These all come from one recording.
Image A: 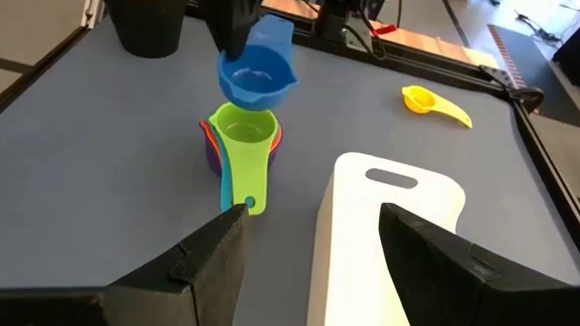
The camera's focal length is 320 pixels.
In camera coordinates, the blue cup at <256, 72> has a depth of 287 mm.
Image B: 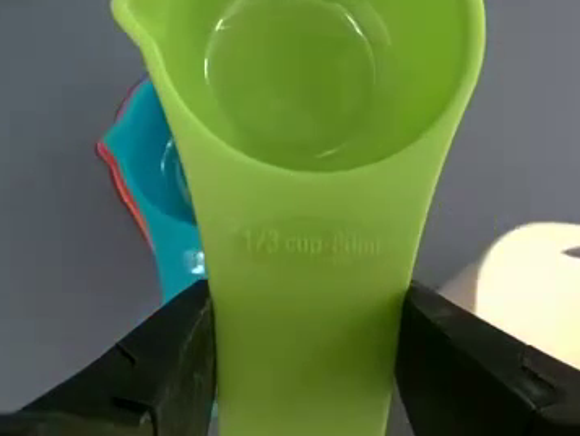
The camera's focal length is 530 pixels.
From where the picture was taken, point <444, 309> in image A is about 70 mm away.
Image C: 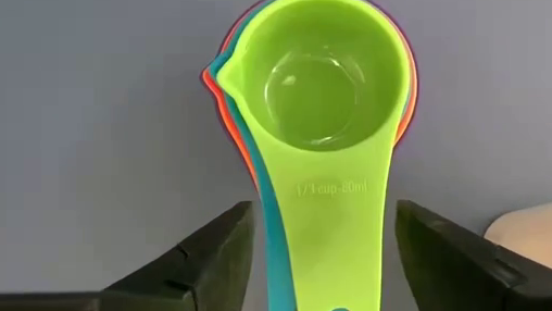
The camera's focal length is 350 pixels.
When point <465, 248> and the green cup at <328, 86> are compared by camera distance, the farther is the green cup at <328, 86>.
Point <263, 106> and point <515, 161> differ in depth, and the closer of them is point <263, 106>.
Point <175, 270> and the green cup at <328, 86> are 100 mm apart.
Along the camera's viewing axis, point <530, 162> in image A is 521 mm out.
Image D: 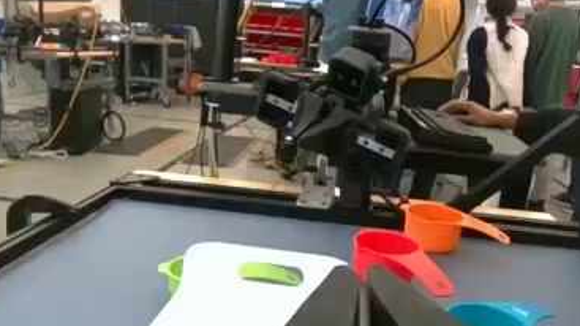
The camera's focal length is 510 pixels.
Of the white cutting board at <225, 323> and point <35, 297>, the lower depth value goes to the white cutting board at <225, 323>.
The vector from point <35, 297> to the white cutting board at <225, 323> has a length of 211 mm.
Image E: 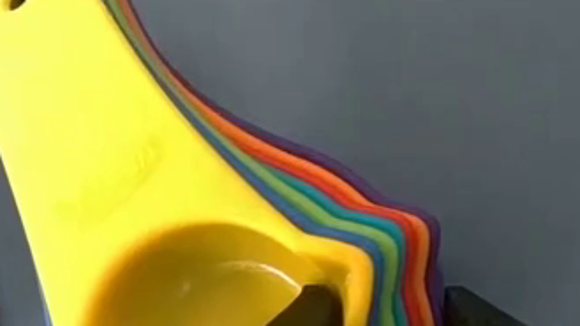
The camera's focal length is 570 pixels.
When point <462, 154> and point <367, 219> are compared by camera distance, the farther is point <462, 154>.
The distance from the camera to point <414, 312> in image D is 78 mm.
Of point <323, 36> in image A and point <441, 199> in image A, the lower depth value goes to point <441, 199> in image A.
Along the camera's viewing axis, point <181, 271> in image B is 180 mm out.
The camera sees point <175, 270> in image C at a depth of 67 mm.
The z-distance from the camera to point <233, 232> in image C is 85 mm.
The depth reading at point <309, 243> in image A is 339 mm.
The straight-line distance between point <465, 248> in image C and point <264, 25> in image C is 98 mm.
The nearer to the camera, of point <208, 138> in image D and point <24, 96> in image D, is point <208, 138> in image D.
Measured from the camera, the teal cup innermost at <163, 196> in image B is 194 mm away.
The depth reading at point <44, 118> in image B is 260 mm.
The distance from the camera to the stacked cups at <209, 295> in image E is 111 mm.
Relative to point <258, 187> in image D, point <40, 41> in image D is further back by 4516 mm.
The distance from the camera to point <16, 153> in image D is 4931 mm.
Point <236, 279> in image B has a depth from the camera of 91 mm.
